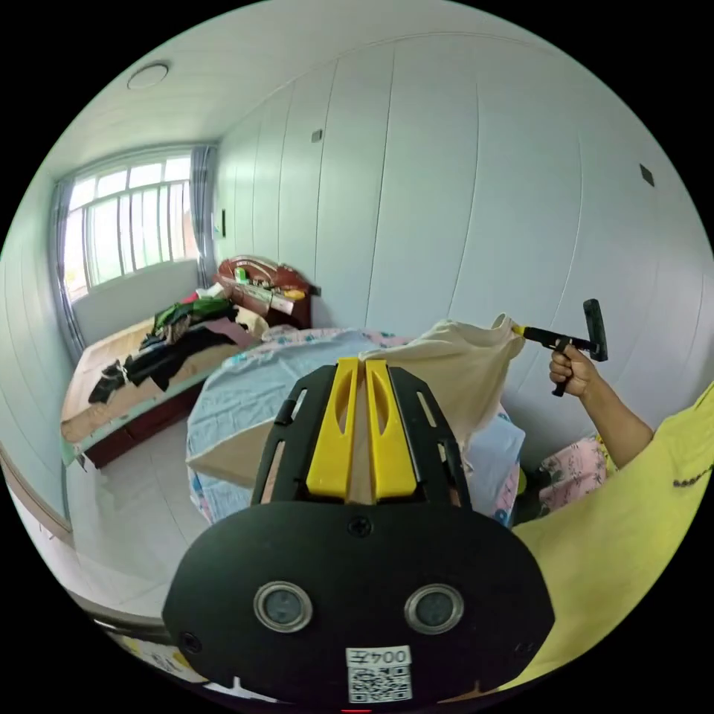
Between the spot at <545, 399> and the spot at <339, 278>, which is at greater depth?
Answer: The spot at <339, 278>
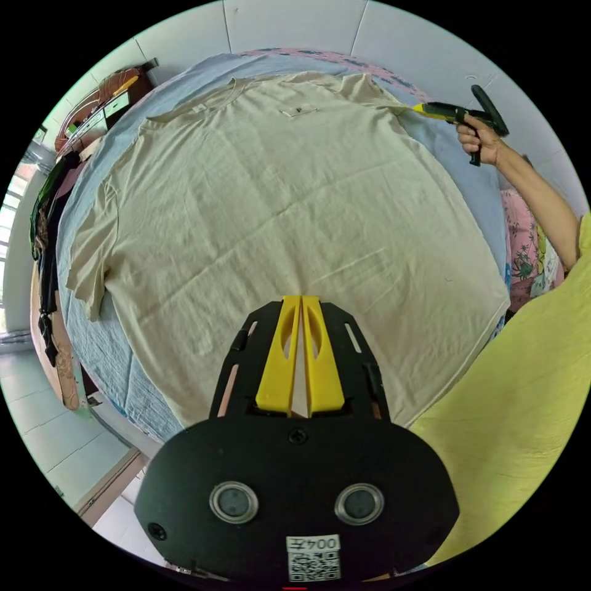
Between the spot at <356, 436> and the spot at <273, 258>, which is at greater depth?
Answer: The spot at <273, 258>
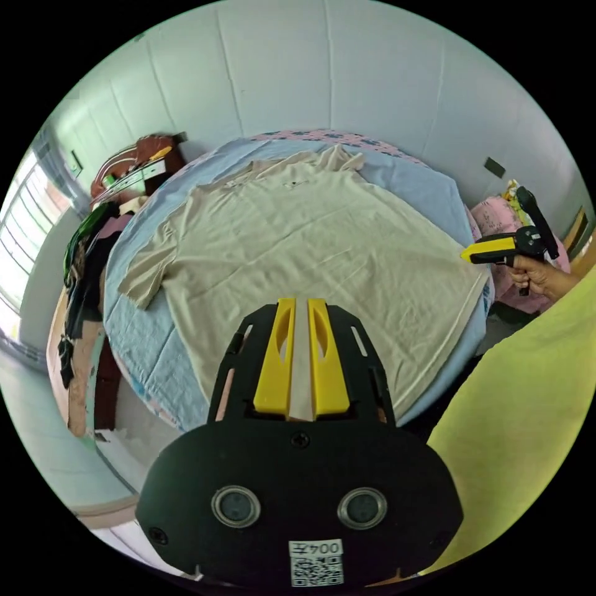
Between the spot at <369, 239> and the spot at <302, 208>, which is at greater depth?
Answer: The spot at <302, 208>
